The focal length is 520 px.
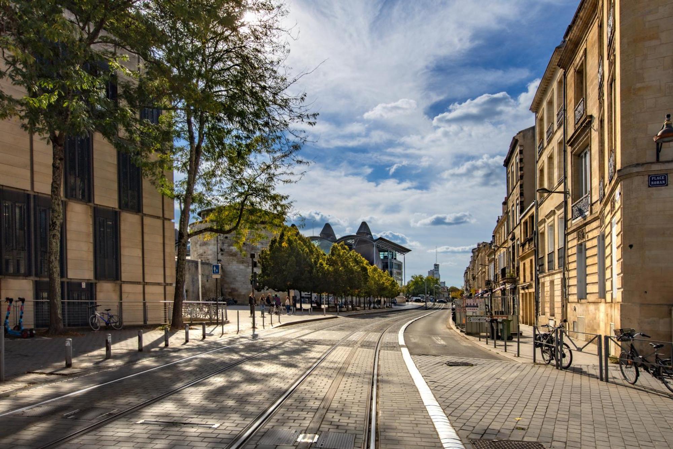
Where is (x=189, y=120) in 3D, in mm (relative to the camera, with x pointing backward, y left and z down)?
(-22312, 6321, -4464)

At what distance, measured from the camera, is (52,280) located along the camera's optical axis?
16484 millimetres

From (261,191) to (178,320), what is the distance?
6.94 metres

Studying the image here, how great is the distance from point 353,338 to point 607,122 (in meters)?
12.0

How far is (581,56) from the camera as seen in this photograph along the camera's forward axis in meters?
20.9

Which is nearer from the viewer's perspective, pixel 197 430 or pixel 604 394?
pixel 197 430

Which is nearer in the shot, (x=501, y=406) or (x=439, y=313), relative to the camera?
(x=501, y=406)

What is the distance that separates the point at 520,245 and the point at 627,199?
27.5 m

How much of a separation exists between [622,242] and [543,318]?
17541mm

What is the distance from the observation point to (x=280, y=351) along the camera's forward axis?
48.7ft

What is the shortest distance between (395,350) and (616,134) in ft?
29.5

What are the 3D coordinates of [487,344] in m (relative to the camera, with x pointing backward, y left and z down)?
(-19.39, -5.64, 4.48)

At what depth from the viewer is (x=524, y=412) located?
740 cm

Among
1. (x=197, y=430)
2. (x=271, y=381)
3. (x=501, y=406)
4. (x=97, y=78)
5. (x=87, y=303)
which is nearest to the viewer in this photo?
(x=197, y=430)

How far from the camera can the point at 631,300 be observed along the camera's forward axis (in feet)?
43.0

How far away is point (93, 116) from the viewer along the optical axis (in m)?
15.8

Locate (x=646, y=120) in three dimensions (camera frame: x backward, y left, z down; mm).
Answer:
(-13422, -8017, -2677)

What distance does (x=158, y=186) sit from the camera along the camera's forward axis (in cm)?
2358

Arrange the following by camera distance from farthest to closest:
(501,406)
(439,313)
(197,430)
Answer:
(439,313) > (501,406) > (197,430)

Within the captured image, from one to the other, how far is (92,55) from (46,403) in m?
10.3

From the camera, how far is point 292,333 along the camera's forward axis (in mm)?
22562

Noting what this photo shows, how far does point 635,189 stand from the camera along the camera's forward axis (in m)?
13.2

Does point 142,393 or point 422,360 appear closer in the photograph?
point 142,393
